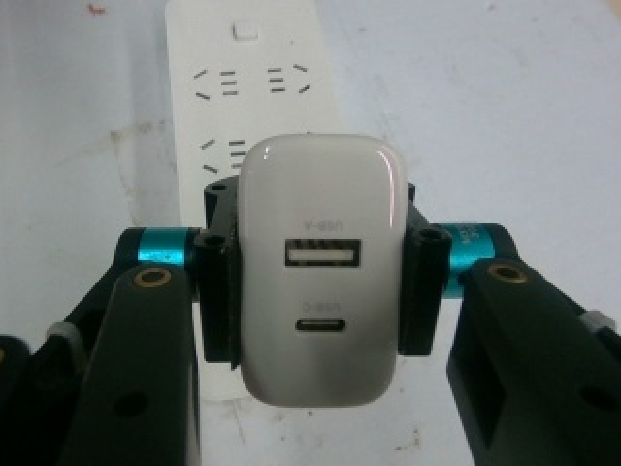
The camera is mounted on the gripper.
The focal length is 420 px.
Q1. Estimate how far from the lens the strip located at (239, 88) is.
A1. Around 8.6 inches.

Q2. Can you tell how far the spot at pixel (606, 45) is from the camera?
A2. Looks like 12.5 inches.

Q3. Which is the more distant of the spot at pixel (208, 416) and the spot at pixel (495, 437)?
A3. It's the spot at pixel (208, 416).

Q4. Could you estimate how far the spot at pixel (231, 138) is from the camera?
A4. Somewhere near 8.2 inches.

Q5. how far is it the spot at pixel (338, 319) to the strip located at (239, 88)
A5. Roughly 6.4 inches.

